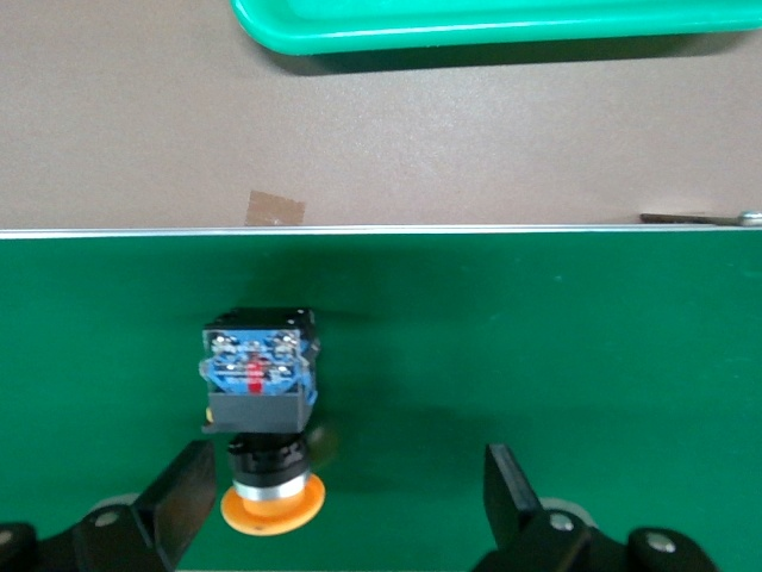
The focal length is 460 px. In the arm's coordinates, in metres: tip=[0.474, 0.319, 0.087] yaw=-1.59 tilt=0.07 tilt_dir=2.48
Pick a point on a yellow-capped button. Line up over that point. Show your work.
Yellow-capped button: at (261, 398)
Spot straight below the gripper: (358, 426)
Gap right in the image ≈ -0.028 m
Gap up in the image ≈ 0.025 m
Image right, in the arm's axes = (cos(yaw), sin(yaw)) = (cos(-1.59), sin(-1.59)) = (-0.019, -1.000)
Image up, in the arm's axes = (-sin(yaw), cos(yaw)) = (1.000, -0.019)
Move = gap right * image right + gap up * image up = -0.028 * (-0.019, -1.000) + 0.025 * (1.000, -0.019) = (0.026, 0.028) m
New position = tip + move = (0.474, 0.319) + (0.026, 0.028) = (0.500, 0.347) m
Distance to move = sqrt(0.026^2 + 0.028^2) = 0.038 m
Lined up already (within 0.02 m)? 0.038 >= 0.02, so no
